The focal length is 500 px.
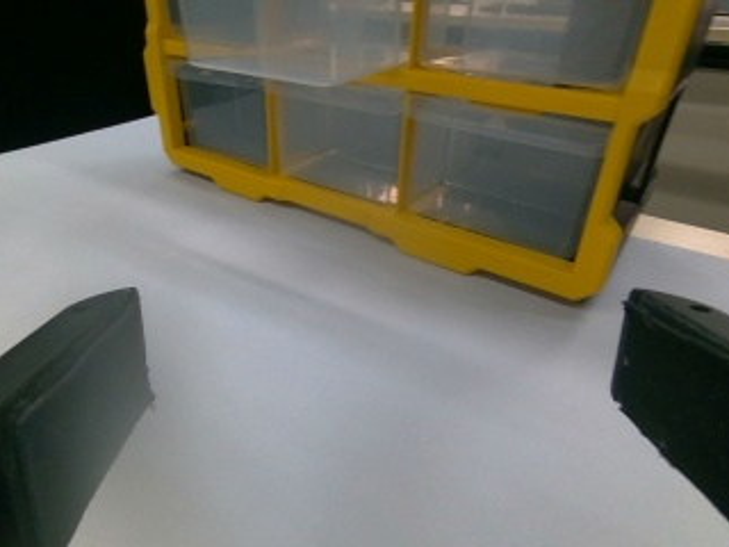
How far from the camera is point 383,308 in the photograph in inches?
11.63

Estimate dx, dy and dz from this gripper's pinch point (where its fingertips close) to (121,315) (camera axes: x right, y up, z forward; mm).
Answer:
(-42, 2, -33)

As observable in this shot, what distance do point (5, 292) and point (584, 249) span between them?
345 millimetres

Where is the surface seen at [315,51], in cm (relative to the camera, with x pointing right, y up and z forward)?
(-2.6, 11.7, 25.9)

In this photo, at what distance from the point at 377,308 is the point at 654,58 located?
7.20 inches

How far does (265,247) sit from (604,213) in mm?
216

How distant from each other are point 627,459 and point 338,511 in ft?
0.404

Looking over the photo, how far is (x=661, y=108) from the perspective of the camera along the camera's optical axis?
238mm

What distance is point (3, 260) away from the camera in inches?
12.72

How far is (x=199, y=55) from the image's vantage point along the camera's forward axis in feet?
0.992

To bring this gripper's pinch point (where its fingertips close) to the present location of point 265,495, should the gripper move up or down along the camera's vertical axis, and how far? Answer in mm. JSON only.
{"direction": "down", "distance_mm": 77}

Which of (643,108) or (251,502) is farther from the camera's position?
(643,108)

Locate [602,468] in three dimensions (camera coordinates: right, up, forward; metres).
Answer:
(0.097, -0.080, 0.207)

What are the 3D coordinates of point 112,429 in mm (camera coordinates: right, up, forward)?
(-40, -25, 77)

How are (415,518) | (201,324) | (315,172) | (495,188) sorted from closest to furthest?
(415,518) → (201,324) → (495,188) → (315,172)

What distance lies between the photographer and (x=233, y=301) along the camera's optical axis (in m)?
0.295

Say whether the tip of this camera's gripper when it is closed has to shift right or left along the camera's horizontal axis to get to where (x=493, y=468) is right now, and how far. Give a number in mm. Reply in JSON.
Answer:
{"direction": "right", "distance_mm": 50}

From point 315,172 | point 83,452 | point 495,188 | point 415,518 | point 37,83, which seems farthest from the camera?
point 37,83

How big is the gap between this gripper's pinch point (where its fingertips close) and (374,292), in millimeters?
197

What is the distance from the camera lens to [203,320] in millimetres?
278

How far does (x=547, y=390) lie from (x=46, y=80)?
1139mm

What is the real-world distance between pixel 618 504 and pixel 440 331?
0.116 metres

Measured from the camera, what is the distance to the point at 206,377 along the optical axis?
0.240 meters

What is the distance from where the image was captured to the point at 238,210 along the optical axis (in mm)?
404

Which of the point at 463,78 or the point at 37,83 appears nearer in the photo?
the point at 463,78

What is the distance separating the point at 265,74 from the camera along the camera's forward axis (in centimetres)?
27.4

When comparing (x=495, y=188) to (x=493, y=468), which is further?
(x=495, y=188)
